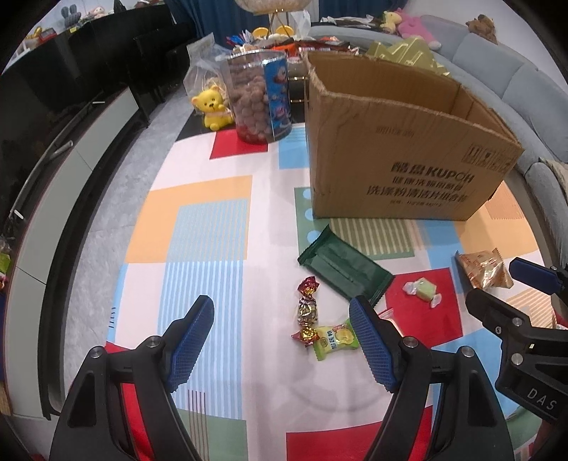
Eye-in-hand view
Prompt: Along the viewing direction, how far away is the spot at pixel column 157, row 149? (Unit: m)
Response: 1.080

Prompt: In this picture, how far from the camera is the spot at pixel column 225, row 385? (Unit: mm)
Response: 172

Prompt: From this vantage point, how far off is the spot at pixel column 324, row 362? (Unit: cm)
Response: 17.7

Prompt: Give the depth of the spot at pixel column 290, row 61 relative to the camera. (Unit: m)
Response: 0.292

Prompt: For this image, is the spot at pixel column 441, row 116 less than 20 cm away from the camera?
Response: yes

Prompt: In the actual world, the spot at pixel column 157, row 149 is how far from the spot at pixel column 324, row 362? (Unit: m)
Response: 1.370

